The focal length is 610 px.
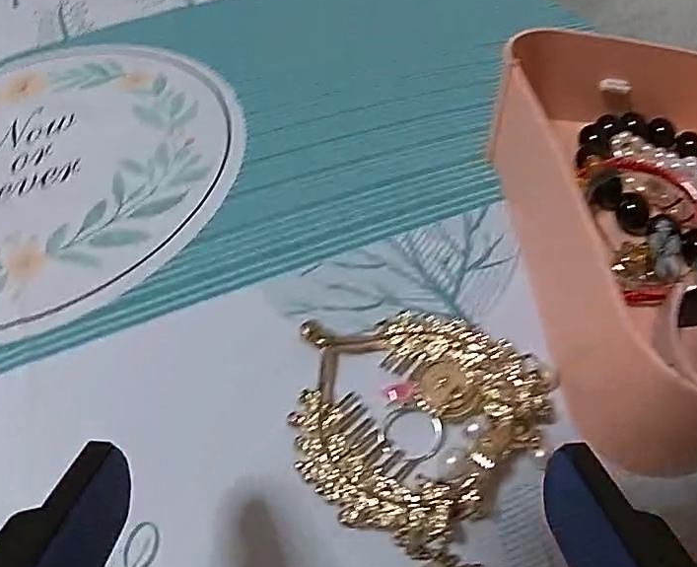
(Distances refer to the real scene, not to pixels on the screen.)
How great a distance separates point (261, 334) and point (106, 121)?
0.471 feet

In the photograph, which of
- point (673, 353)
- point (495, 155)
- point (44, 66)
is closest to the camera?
point (673, 353)

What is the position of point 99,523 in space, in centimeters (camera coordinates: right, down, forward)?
(-4.4, 4.2, 9.5)

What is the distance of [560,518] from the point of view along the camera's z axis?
0.100 metres

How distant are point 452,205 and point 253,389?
0.106 m

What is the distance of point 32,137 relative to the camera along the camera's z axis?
0.251 m

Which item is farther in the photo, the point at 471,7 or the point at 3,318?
the point at 471,7

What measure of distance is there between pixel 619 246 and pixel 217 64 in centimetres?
21.0

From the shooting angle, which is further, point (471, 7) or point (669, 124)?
point (471, 7)

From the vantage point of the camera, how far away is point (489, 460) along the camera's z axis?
160mm

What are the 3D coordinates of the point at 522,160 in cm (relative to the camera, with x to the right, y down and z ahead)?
(6.2, -4.4, 20.7)

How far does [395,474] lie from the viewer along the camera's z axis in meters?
0.157

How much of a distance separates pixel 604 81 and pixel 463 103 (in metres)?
0.068

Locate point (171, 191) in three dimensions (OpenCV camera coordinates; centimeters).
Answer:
(-6.9, -3.6, 22.8)

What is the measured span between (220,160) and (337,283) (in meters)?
0.080

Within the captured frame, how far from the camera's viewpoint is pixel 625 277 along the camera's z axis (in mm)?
198

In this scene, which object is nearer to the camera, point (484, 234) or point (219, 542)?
point (219, 542)

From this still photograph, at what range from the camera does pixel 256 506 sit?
15.0cm

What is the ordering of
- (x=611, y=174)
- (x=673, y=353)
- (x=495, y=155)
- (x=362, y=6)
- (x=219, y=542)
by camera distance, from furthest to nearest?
1. (x=362, y=6)
2. (x=495, y=155)
3. (x=611, y=174)
4. (x=673, y=353)
5. (x=219, y=542)

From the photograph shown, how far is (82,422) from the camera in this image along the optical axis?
0.533 feet

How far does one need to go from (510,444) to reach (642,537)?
85mm

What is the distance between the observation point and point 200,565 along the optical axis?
0.456ft

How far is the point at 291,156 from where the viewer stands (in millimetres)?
243
